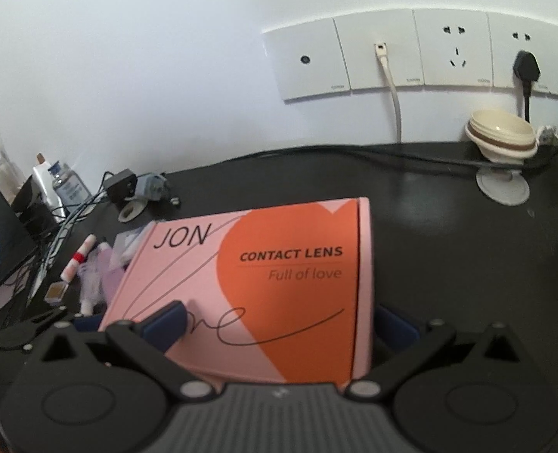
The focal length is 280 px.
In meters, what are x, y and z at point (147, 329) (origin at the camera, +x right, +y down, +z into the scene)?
(-0.049, 0.038, 0.094)

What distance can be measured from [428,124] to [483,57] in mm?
112

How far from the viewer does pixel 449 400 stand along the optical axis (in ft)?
0.15

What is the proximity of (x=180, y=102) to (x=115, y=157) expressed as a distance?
0.22m

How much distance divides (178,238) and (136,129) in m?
0.34

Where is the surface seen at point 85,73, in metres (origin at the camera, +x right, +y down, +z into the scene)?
(-0.331, -0.267, 0.358)

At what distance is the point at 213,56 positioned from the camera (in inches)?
12.12

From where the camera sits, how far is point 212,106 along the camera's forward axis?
0.36 m

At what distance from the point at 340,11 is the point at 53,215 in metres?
0.74

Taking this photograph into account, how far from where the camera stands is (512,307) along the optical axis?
0.14m

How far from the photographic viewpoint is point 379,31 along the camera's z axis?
23.3 centimetres

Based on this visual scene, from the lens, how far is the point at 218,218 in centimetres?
18.7

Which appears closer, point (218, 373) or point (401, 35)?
point (218, 373)

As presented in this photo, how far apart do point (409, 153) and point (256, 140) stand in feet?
0.67

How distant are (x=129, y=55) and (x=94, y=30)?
0.09 meters

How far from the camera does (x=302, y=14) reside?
0.809 feet

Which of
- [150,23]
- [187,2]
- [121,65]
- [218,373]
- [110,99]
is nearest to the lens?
[218,373]

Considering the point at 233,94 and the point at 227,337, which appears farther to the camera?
the point at 233,94

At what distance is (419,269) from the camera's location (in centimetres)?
18.8

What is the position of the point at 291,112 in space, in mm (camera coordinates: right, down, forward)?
(15, -143, 340)

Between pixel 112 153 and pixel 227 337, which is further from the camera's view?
pixel 112 153

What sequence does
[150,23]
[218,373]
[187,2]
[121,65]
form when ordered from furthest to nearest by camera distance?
[121,65], [150,23], [187,2], [218,373]

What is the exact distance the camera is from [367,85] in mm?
281
